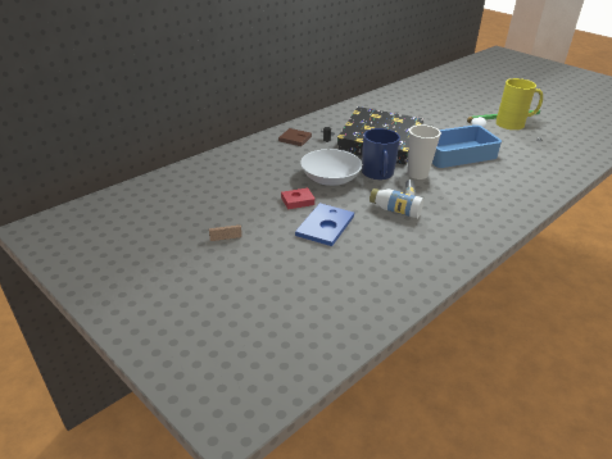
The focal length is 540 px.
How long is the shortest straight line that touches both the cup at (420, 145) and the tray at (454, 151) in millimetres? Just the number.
35
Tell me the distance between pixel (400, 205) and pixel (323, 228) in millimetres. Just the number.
169
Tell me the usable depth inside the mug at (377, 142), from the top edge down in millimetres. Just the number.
84
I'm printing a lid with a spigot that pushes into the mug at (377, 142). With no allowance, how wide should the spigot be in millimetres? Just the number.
76
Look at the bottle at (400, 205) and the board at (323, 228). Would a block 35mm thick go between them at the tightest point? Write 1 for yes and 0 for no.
1
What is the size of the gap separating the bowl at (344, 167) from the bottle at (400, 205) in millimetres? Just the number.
63
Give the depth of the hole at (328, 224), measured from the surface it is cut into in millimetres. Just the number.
9
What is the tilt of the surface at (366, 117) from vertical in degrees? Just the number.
81
